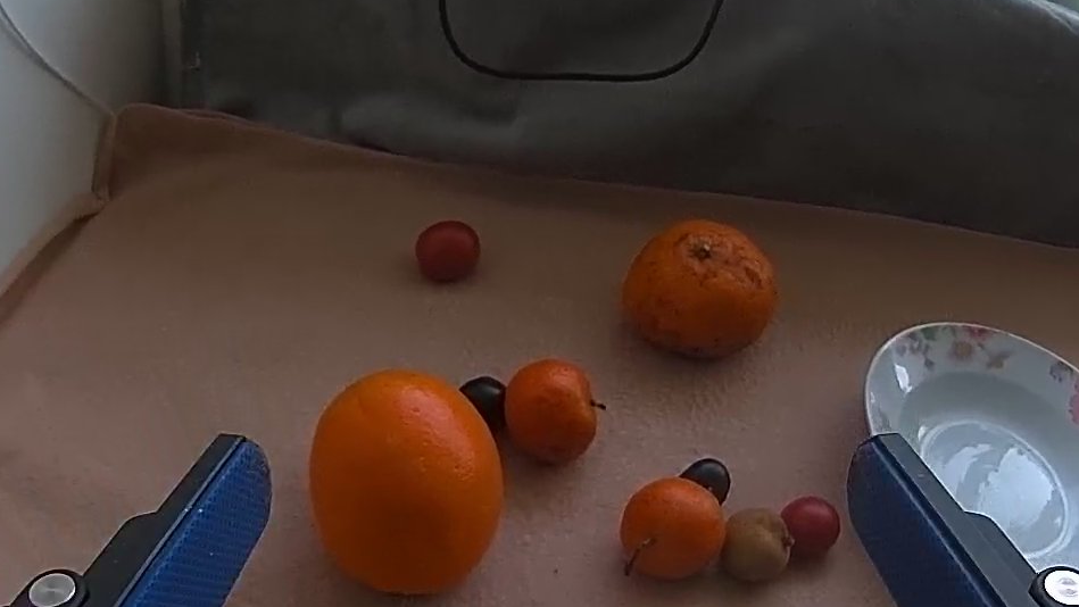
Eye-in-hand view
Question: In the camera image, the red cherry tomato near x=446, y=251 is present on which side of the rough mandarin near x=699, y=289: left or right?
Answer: Left

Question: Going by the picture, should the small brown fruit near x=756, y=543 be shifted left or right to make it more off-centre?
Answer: Right

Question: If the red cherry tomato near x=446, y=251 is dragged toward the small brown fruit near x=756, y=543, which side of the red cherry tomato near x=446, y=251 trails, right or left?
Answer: Left

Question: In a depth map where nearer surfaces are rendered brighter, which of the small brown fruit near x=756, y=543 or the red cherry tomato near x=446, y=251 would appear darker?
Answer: The red cherry tomato

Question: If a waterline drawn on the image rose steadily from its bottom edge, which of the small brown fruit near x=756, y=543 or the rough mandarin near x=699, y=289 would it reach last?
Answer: The rough mandarin

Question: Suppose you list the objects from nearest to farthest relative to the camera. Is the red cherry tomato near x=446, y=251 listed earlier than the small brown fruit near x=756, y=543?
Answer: No

